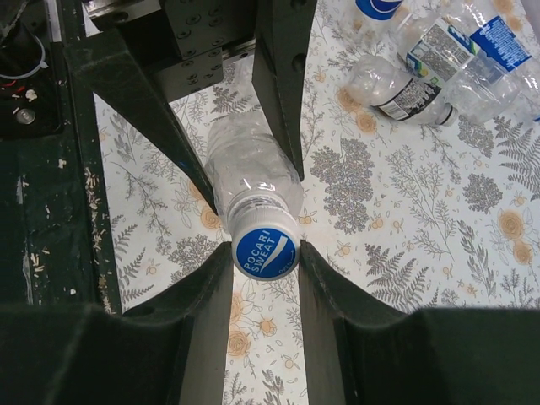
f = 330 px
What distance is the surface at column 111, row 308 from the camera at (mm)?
about 369 mm
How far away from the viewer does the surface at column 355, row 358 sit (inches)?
about 2.0 in
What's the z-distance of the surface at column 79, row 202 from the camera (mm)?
about 386 mm
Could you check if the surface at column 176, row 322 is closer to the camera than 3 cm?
no
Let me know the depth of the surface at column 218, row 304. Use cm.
about 8.4 cm
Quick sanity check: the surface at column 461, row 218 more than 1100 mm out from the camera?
no
